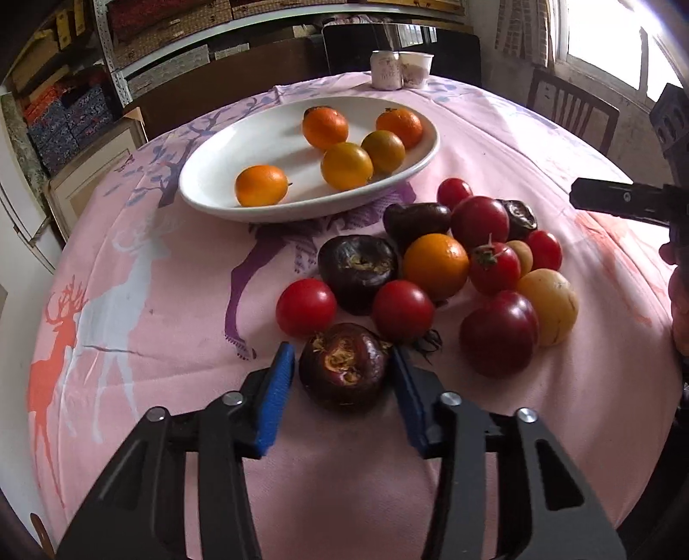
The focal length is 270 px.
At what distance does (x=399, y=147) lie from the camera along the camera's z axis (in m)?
0.19

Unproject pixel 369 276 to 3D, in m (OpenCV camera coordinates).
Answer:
(0.015, -0.004, 0.136)

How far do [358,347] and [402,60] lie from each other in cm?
57.6

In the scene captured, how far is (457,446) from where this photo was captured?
5.4cm

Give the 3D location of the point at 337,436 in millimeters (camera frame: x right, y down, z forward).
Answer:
(-2, 69, 106)

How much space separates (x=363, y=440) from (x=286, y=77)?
1302mm

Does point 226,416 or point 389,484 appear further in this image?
point 389,484

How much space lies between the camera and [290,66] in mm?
872

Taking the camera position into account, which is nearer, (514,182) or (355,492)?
(355,492)

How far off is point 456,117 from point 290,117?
0.802ft

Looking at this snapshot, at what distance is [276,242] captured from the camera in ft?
0.59

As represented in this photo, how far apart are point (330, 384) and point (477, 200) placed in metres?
0.13

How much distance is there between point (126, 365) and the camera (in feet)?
0.43

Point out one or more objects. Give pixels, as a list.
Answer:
- dark water chestnut [344,366]

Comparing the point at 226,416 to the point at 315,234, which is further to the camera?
the point at 315,234

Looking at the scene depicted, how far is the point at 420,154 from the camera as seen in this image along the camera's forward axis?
7.88 inches

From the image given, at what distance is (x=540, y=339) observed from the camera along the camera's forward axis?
0.11 metres

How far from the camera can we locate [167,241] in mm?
201
